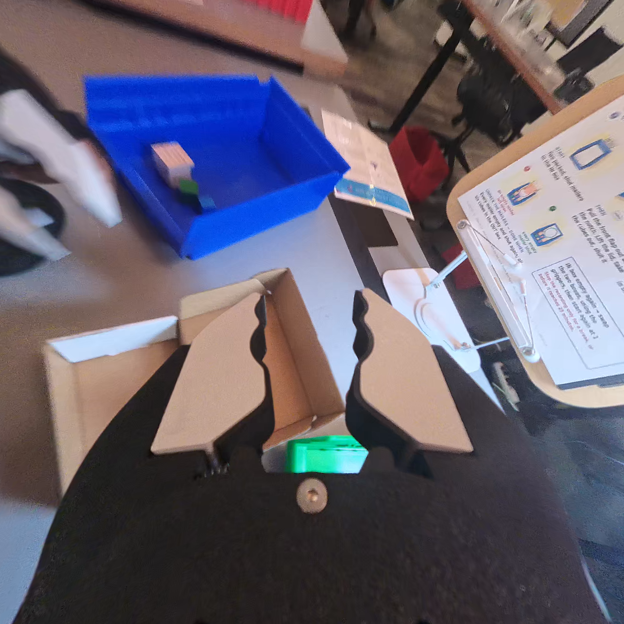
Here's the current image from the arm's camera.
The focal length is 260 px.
Measured from the camera, the bin @ <290, 145> is 0.48 meters away.
The Euclidean distance from the open mailer box @ <111, 371> to the instruction board @ <553, 263> measures 0.53 meters.
The straight-line distance between the table @ <314, 243> and the bin @ <290, 145> is 0.19 meters.
